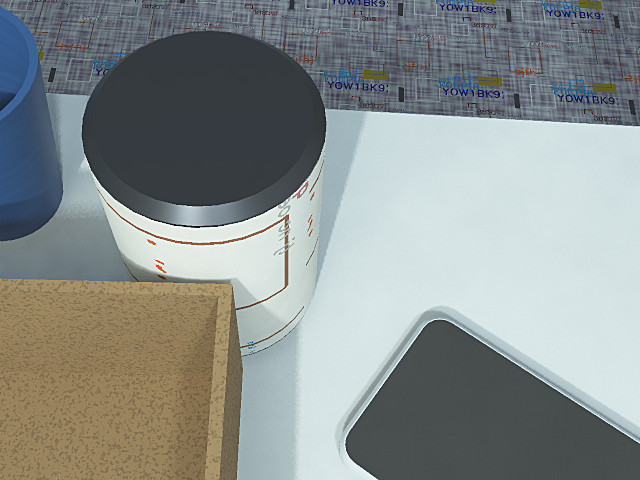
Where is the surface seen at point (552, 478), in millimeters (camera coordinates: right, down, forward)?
(84, 86, 302)

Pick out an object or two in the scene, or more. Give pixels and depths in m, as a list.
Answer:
- can (214, 172): 0.240 m

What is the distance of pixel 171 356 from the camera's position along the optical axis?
30.4 centimetres

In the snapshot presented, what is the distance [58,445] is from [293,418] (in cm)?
8.7

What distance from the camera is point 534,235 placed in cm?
36.1

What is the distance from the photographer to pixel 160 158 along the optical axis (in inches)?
9.50

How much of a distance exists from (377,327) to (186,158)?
0.421 ft

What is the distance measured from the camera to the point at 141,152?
24.2 centimetres

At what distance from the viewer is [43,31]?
1254 millimetres

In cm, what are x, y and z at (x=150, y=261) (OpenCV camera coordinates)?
(-5.4, 0.7, 26.3)

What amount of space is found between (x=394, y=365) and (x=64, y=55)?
3.440 feet

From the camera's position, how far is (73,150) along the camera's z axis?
375 mm

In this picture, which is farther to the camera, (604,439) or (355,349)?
(355,349)

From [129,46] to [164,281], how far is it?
104.6 cm

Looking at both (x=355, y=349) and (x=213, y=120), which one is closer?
(x=213, y=120)

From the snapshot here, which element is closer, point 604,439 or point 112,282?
point 112,282

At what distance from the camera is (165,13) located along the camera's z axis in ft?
4.203

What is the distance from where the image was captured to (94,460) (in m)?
0.304
